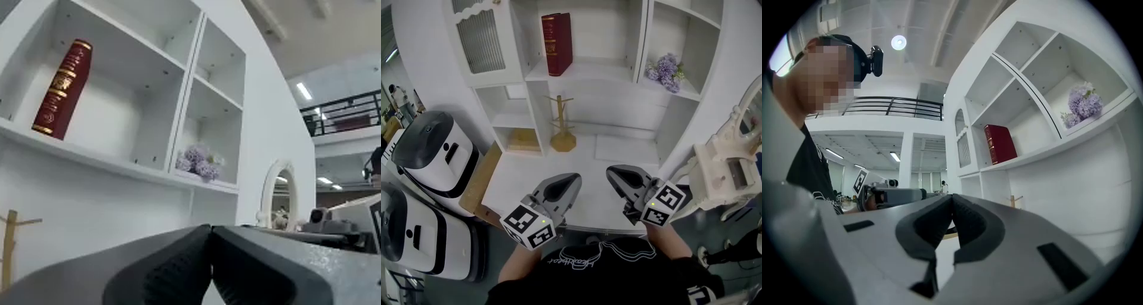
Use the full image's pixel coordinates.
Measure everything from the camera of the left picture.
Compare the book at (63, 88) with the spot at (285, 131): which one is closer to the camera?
The book at (63, 88).
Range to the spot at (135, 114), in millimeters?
677 mm.
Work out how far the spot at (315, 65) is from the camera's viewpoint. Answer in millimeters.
4315 mm.
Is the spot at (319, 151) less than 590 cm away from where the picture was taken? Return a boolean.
True
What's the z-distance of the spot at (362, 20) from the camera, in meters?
3.094 m.
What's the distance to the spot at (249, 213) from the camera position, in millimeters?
1071 mm.
